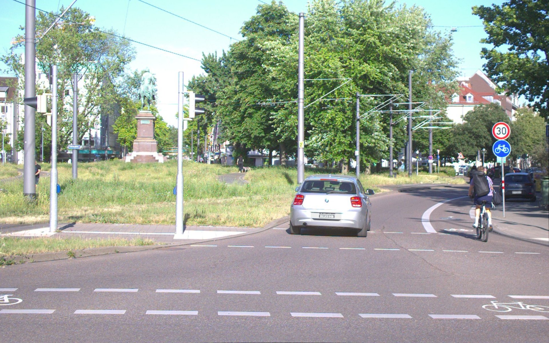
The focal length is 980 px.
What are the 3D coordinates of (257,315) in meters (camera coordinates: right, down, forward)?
(-0.15, 1.48, 9.89)

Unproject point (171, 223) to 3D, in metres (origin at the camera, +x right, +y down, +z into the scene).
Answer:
(-2.58, 1.39, 24.90)

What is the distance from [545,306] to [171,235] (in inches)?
442

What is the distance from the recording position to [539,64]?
39.3 metres

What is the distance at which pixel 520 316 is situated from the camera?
10228mm

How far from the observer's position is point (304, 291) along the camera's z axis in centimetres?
1186

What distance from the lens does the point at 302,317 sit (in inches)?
384

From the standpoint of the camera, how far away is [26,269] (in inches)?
554

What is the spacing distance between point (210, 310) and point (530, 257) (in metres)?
9.93

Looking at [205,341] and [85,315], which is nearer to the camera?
[205,341]

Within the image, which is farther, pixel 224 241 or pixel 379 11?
pixel 379 11

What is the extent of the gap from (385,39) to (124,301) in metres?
68.0

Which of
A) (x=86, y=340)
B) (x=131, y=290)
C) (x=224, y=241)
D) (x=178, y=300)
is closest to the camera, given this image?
(x=86, y=340)

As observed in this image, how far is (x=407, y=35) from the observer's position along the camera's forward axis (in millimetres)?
78778

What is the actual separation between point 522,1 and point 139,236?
89.0 ft

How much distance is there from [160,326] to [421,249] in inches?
442

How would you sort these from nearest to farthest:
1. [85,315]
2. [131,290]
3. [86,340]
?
[86,340] < [85,315] < [131,290]

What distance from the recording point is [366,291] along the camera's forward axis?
11995mm

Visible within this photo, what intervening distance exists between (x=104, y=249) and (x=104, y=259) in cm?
75

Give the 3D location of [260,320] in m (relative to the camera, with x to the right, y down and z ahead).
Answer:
(-0.12, 1.46, 9.45)

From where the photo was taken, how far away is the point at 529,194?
48.0 meters

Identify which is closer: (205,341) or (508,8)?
(205,341)

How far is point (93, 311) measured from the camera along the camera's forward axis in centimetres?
980
